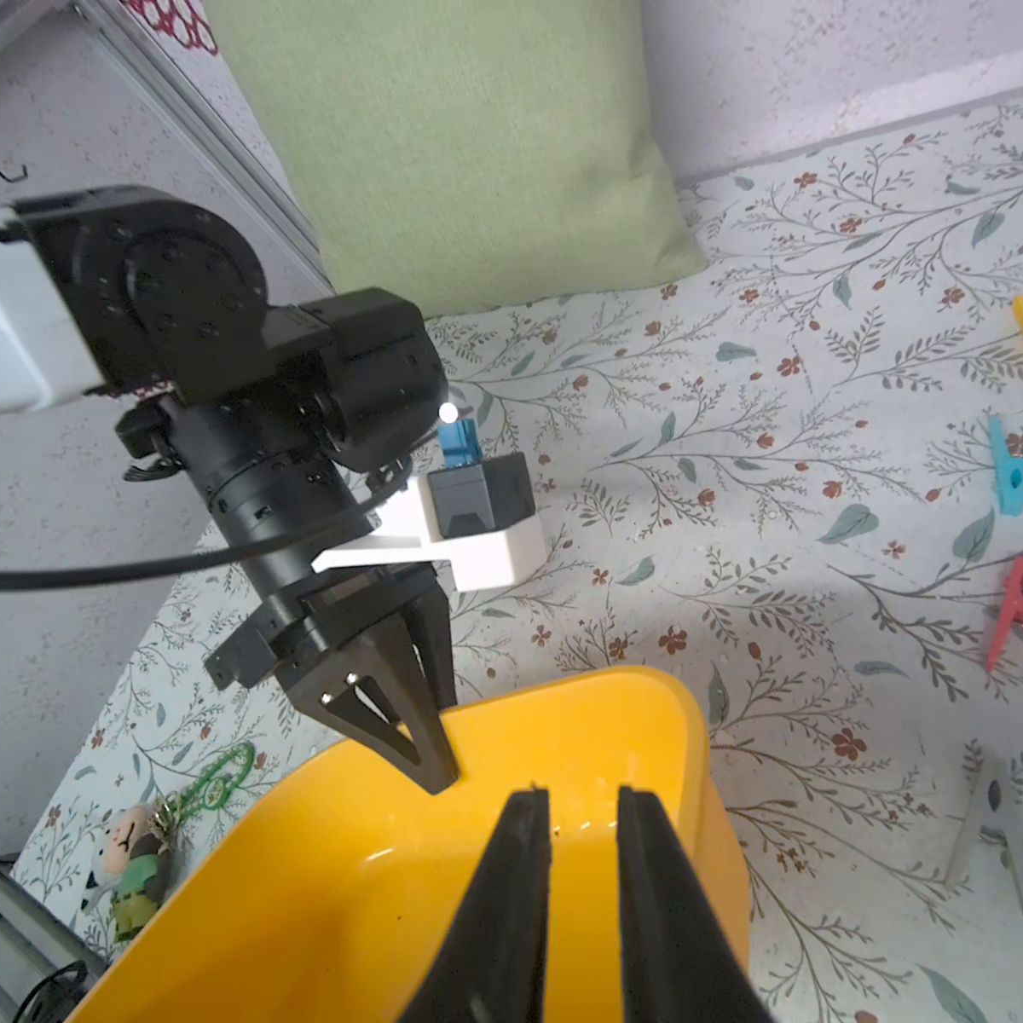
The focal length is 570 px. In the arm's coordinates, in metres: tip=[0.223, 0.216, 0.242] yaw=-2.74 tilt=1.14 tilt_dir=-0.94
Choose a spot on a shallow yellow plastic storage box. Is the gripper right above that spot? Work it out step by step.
Shallow yellow plastic storage box: at (306, 925)
Spot straight below the gripper: (811, 899)
Offset right in the image ≈ -0.221 m
Offset up in the image ≈ -0.011 m
Image right, in the arm's axes = (cos(yaw), sin(yaw)) = (cos(-2.74), sin(-2.74)) = (-0.920, -0.391)
Image up, in the arm's axes = (-sin(yaw), cos(yaw)) = (0.391, -0.920)
Move = offset right × image right + offset up × image up = -0.221 × (-0.920, -0.391) + (-0.011) × (0.391, -0.920) = (0.199, 0.097) m
New position = tip + move = (0.223, 0.216) + (0.199, 0.097) = (0.422, 0.313) m
Distance to move = √(0.199² + 0.097²) = 0.221 m
Lined up (within 0.02 m)? 0.221 ≥ 0.02, so no
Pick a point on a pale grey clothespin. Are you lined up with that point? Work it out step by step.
Pale grey clothespin: at (993, 804)
Spot straight below the gripper: (811, 899)
Offset right in the image ≈ 0.083 m
Offset up in the image ≈ 0.030 m
Image right, in the arm's axes = (cos(yaw), sin(yaw)) = (cos(-2.74), sin(-2.74)) = (-0.920, -0.391)
Image up, in the arm's axes = (-sin(yaw), cos(yaw)) = (0.391, -0.920)
Move = offset right × image right + offset up × image up = 0.083 × (-0.920, -0.391) + 0.030 × (0.391, -0.920) = (-0.065, -0.060) m
New position = tip + move = (0.223, 0.216) + (-0.065, -0.060) = (0.158, 0.156) m
Distance to move = √((-0.065)² + (-0.060)²) = 0.088 m
Lined up (within 0.02 m)? 0.088 ≥ 0.02, so no
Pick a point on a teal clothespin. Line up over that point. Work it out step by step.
Teal clothespin: at (1016, 471)
Spot straight below the gripper: (811, 899)
Offset right in the image ≈ 0.145 m
Offset up in the image ≈ 0.174 m
Image right, in the arm's axes = (cos(yaw), sin(yaw)) = (cos(-2.74), sin(-2.74)) = (-0.920, -0.391)
Image up, in the arm's axes = (-sin(yaw), cos(yaw)) = (0.391, -0.920)
Move = offset right × image right + offset up × image up = 0.145 × (-0.920, -0.391) + 0.174 × (0.391, -0.920) = (-0.065, -0.217) m
New position = tip + move = (0.223, 0.216) + (-0.065, -0.217) = (0.158, -0.001) m
Distance to move = √((-0.065)² + (-0.217)²) = 0.227 m
Lined up before moving (within 0.02 m)? 0.227 ≥ 0.02, so no
